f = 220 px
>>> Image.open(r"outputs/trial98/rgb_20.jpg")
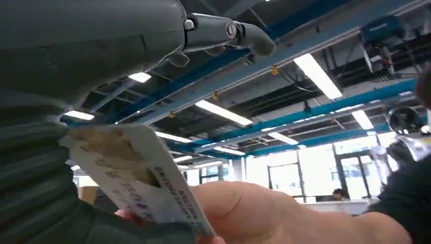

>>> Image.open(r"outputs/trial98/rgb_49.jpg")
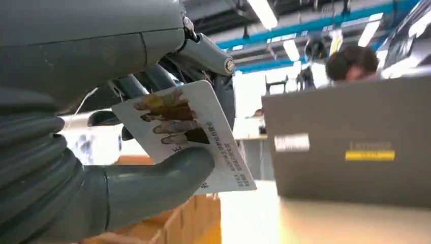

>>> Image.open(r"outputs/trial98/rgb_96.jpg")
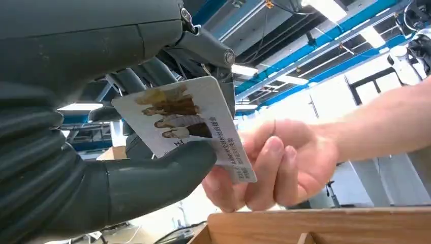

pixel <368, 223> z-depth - 0.3 feet.
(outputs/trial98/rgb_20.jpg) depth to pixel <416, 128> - 4.5 feet.
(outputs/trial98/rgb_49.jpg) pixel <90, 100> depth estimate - 2.4 feet.
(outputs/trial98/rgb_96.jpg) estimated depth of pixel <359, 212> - 0.3 feet.
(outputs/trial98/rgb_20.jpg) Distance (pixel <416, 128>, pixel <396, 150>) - 0.6 feet.
